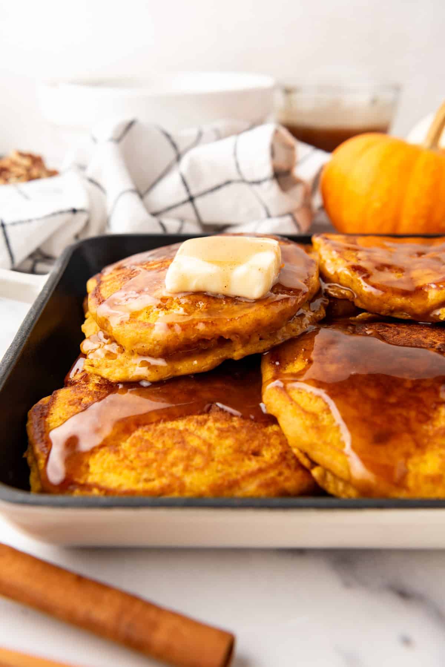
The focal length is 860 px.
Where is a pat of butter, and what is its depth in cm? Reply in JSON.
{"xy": [225, 265], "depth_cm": 33.0}
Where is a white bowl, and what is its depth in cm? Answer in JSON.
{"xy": [153, 102], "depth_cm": 57.5}
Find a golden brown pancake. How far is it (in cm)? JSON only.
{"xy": [161, 437], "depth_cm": 30.6}
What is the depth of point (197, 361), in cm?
32.7
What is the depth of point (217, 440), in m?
0.304
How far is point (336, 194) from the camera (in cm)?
54.6
